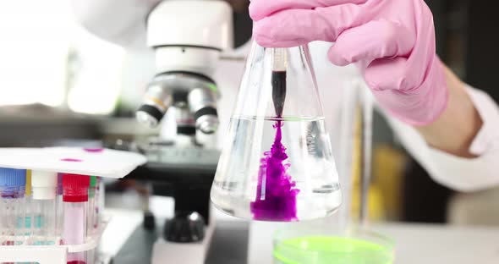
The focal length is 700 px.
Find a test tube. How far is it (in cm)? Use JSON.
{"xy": [44, 207], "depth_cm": 53.4}
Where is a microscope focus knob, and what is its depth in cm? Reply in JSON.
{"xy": [185, 228], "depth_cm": 63.1}
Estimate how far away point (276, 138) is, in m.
0.521
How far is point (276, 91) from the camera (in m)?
0.539
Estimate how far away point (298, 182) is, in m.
0.514
